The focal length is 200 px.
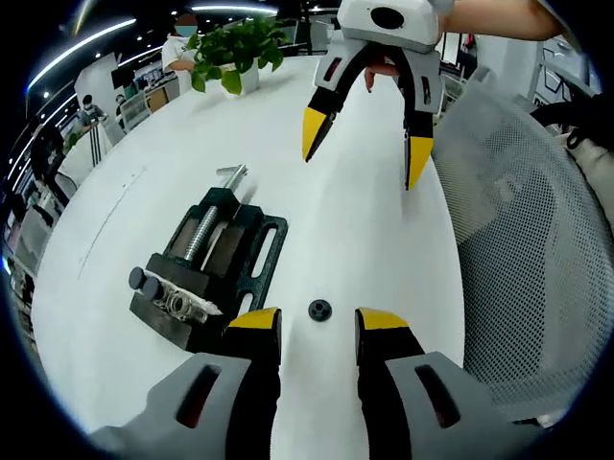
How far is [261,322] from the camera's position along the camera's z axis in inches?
3.52

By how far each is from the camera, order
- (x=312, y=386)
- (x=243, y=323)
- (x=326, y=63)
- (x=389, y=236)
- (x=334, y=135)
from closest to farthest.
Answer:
1. (x=243, y=323)
2. (x=312, y=386)
3. (x=326, y=63)
4. (x=389, y=236)
5. (x=334, y=135)

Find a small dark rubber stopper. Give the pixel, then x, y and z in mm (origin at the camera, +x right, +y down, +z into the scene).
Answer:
[320,309], at (5, 67, 148)

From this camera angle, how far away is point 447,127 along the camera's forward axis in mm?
268

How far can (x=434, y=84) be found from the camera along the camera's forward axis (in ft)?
0.380

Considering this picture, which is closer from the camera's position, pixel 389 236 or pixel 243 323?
pixel 243 323

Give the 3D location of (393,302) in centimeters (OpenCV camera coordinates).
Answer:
(6.7, 6.7, 15.4)

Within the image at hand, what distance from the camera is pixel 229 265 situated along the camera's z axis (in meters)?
0.156

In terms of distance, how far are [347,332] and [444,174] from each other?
0.280 meters

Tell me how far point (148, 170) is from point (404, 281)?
0.501m

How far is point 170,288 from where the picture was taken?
0.117m

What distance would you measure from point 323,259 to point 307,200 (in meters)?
0.076

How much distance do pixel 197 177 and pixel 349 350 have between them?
308 mm

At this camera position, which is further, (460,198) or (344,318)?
(460,198)

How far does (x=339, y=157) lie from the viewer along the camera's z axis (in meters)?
0.280

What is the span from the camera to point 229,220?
18.9 cm

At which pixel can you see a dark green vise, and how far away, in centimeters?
[216, 260], 15.8 centimeters

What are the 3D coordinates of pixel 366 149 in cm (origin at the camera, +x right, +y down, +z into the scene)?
(8.0, -11.6, 29.4)

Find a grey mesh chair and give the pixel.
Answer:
(518,192)

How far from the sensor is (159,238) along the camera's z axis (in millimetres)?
207
